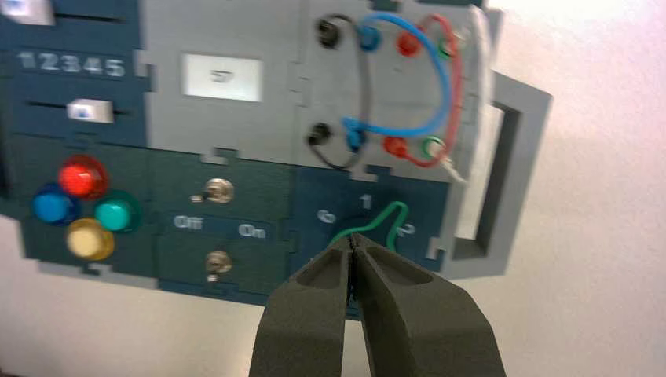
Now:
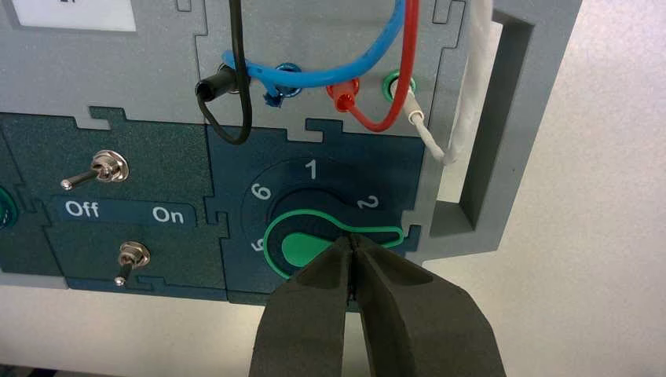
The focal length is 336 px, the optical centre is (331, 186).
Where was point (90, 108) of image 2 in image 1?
[215, 149]
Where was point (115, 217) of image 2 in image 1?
[211, 230]
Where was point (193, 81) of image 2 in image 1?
[294, 135]
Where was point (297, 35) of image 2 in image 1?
[366, 110]
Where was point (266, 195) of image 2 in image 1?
[330, 219]
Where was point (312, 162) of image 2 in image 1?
[367, 196]
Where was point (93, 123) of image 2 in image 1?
[215, 159]
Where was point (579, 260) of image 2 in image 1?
[580, 306]
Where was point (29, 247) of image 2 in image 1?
[138, 251]
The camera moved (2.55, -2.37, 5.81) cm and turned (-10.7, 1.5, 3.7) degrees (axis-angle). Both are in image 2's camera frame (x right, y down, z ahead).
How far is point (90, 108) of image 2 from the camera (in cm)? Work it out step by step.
Match in image 1: (215, 149)
Lens distortion: small
Without the rotation = (215, 149) rotated by (10.7, -1.5, -3.7) degrees = (196, 91)
Shift in x = 196 - 90 = 106 px
Pixels from centre = 196 - 331 = -135 px
Depth = (focal length * move right - pixels from centre * move ahead) / shift = (336 * 2.55 - (-135) * 5.81) / 106 = (856.8 - (-784.35)) / 106 = 1641.15 / 106 = 15.5 cm
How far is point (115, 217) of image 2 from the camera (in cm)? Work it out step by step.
Match in image 1: (211, 230)
Lens distortion: small
Without the rotation = (211, 230) rotated by (10.7, -1.5, -3.7) degrees = (203, 175)
Shift in x = 203 - 115 = 88 px
Pixels from centre = 203 - 331 = -128 px
Depth = (focal length * move right - pixels from centre * move ahead) / shift = (336 * 2.55 - (-128) * 5.81) / 88 = (856.8 - (-743.68)) / 88 = 1600.48 / 88 = 18.2 cm
